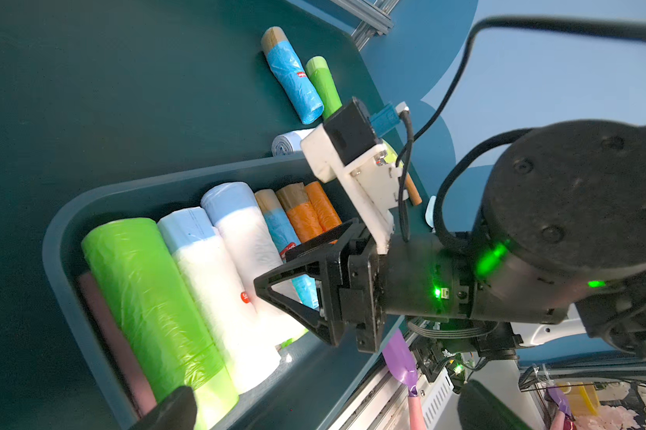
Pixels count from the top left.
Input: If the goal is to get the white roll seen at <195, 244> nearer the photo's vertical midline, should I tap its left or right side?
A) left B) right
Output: A)
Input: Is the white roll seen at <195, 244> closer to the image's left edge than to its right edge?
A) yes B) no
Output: A)
